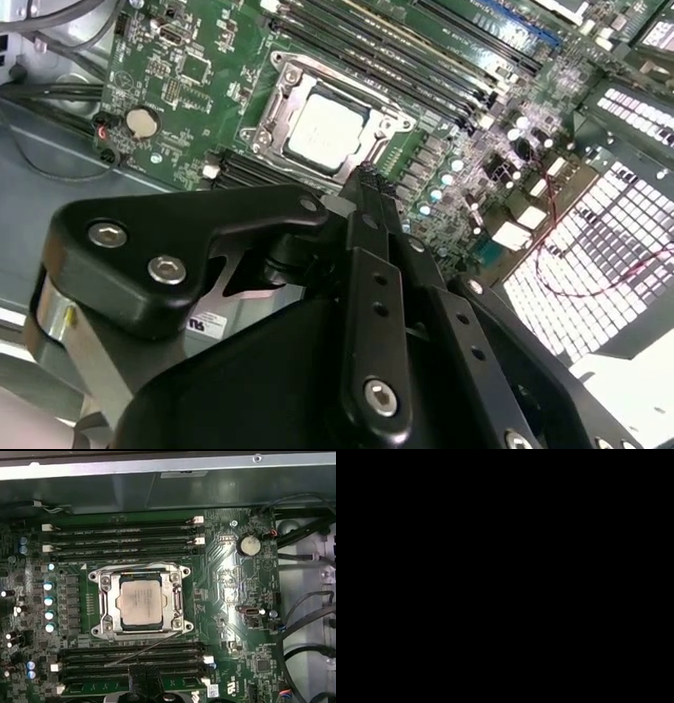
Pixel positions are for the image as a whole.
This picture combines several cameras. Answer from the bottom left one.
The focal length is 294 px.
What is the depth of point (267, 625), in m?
0.30
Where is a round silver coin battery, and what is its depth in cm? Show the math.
Location: (248, 546)
Opposite edges: (237, 546), (261, 546)
Span in pixels = 261 - 237 = 24 px
Real span: about 2.4 cm
Depth = focal length * real span / span in pixels = 294 * 2.4 / 24 = 29.4 cm
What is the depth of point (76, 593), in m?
0.29
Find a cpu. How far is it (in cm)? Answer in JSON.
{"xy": [141, 605], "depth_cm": 28.9}
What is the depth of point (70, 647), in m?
0.29
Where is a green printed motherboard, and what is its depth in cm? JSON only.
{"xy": [224, 605], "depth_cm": 29.8}
